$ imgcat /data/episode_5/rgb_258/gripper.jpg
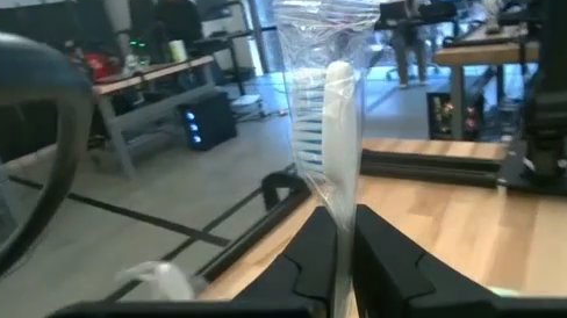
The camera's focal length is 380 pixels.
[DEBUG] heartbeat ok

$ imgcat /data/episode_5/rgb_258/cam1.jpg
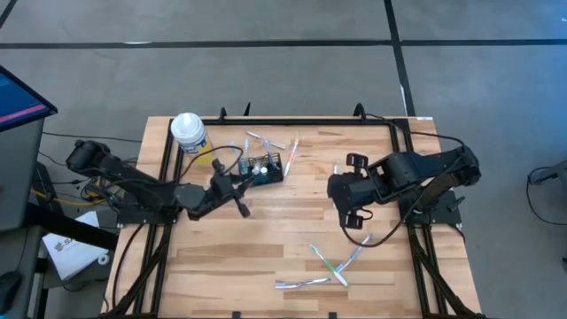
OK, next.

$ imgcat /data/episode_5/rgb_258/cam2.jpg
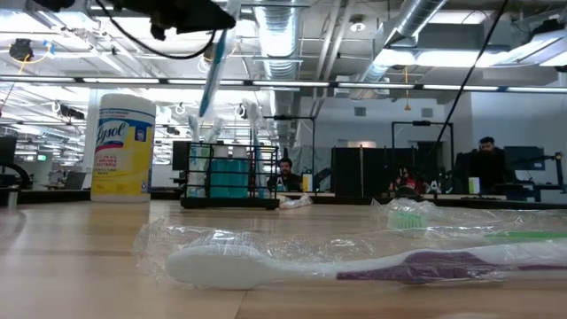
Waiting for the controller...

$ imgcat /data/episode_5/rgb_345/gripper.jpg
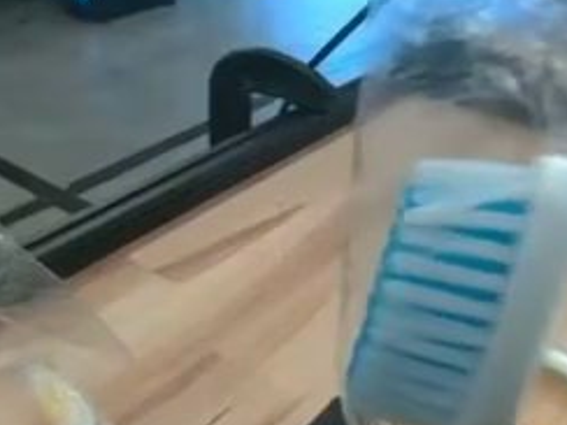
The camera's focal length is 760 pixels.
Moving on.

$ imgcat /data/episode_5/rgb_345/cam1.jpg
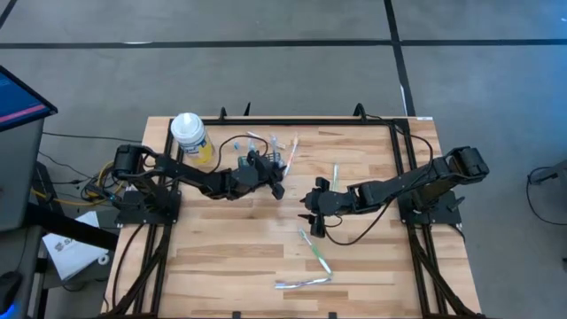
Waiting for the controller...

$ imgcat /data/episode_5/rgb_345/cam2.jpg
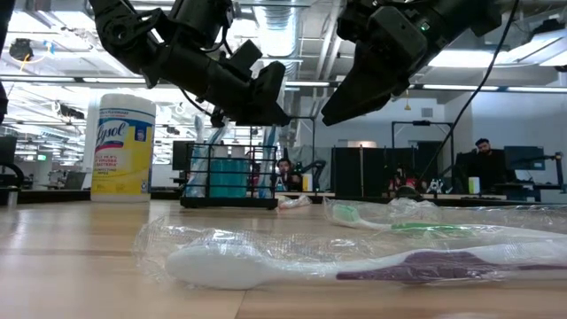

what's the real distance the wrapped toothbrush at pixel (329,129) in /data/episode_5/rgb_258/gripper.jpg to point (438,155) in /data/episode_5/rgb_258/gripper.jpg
0.70 m
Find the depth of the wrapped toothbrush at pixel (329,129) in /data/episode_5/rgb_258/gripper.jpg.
0.09 m
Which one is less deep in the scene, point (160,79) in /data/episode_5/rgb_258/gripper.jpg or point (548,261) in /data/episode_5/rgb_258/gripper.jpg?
point (548,261) in /data/episode_5/rgb_258/gripper.jpg
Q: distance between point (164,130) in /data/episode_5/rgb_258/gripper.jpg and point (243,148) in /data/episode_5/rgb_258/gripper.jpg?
0.96 m
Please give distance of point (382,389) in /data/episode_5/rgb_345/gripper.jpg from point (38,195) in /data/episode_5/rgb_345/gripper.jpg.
2.22 m
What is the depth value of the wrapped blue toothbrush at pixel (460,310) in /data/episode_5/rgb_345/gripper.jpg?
0.07 m
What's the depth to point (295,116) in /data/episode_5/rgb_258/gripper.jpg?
0.10 m
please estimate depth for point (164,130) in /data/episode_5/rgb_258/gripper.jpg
4.01 m
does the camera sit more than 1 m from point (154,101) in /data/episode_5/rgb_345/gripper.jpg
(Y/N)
Y
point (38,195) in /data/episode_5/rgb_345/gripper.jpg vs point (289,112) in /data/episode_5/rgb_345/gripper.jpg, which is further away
point (38,195) in /data/episode_5/rgb_345/gripper.jpg
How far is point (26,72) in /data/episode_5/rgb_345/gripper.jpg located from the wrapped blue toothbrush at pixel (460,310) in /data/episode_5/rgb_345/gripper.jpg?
3.15 m
